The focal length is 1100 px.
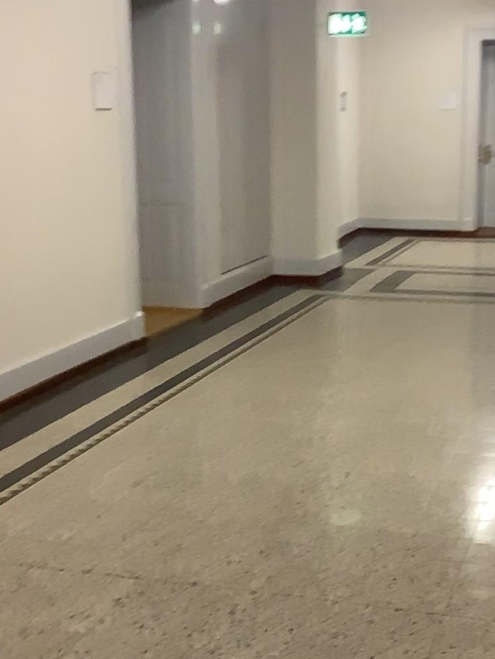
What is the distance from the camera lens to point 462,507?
163 inches

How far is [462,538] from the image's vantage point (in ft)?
12.7

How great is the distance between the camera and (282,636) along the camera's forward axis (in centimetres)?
319

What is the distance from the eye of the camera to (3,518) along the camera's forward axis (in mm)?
4148

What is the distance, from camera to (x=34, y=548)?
3.86 metres
